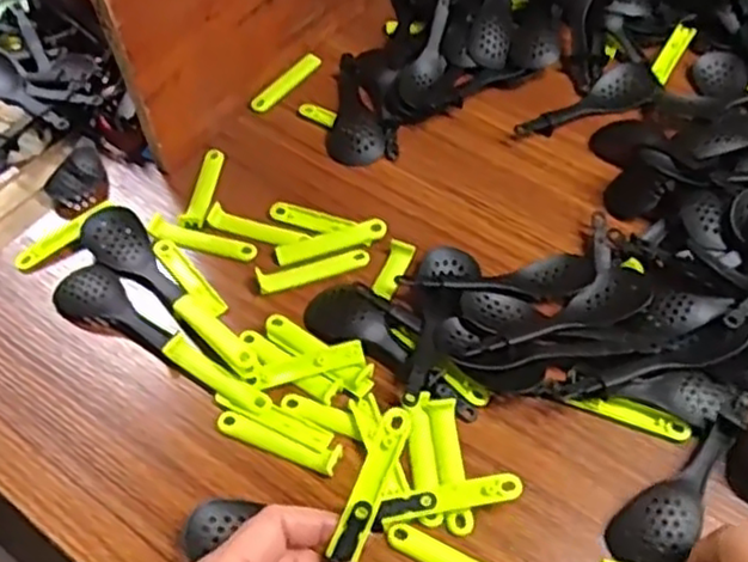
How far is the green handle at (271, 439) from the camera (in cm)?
45.3
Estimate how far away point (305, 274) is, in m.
0.524
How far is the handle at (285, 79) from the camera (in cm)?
64.4
